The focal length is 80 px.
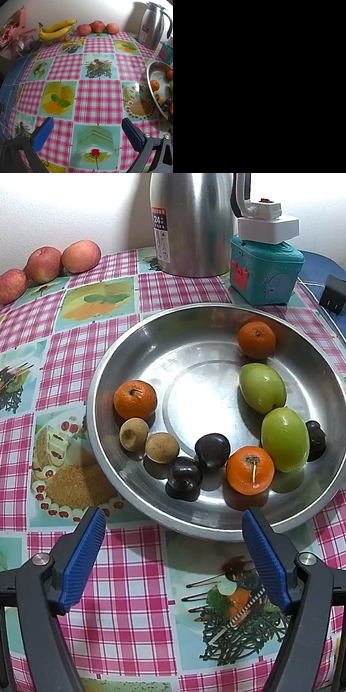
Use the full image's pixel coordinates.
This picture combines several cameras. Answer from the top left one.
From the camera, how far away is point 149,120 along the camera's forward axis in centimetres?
15.9

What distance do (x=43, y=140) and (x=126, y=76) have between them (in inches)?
10.16

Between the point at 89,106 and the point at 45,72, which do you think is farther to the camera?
the point at 45,72

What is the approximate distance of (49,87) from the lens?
0.823 ft

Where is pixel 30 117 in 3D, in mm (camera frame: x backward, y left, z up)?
(-207, 184, -97)

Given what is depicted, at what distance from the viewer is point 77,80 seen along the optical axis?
0.816 ft

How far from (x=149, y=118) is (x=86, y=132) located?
0.17 meters

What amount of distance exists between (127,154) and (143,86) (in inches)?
7.85

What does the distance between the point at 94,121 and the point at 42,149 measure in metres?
0.17

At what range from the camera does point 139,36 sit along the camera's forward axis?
11.80 inches

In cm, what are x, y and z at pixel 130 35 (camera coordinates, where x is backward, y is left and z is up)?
(-36.5, -25.9, 31.1)

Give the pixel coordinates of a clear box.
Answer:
(59,38)

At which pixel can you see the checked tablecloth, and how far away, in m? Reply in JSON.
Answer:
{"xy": [96, 98], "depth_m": 0.213}

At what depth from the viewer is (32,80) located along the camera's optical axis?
0.914ft

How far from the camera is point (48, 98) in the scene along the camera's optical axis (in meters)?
0.23

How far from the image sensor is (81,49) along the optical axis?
31.9 centimetres

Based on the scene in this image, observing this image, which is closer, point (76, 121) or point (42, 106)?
point (76, 121)

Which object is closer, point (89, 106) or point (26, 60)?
point (89, 106)

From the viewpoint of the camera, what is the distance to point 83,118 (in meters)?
0.19
